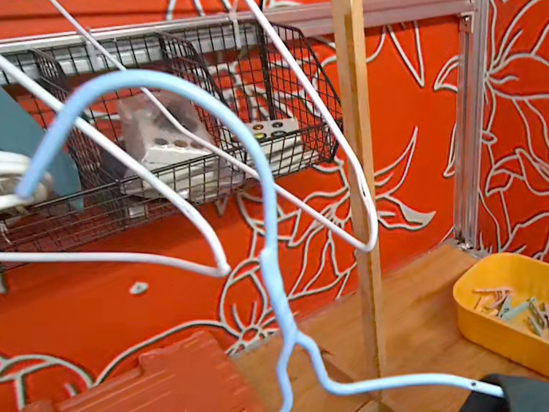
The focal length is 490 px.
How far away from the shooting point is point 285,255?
75.8 centimetres

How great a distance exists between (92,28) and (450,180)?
0.605 meters

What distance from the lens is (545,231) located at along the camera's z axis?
0.786 metres

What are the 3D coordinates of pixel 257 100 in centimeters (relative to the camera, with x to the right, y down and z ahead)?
(-1.2, -11.8, 65.0)

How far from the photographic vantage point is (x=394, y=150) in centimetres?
80.8

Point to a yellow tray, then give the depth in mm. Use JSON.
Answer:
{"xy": [487, 294], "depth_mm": 698}

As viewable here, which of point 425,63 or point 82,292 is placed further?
point 425,63

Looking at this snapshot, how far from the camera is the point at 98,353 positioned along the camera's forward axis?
0.659m

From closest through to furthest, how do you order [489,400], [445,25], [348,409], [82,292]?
[489,400] → [348,409] → [82,292] → [445,25]

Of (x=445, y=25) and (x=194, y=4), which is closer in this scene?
(x=194, y=4)

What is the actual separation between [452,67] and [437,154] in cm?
14.0

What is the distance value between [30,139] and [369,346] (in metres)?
0.347

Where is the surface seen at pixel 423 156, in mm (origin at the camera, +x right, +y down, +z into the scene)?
(263, -84, 847)

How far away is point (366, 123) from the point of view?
1.387 feet

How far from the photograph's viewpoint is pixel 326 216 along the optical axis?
0.778 metres

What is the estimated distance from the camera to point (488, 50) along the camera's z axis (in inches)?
31.82

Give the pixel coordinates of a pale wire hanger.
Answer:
(283,309)

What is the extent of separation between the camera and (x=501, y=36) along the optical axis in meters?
0.778

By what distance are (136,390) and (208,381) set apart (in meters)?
0.080
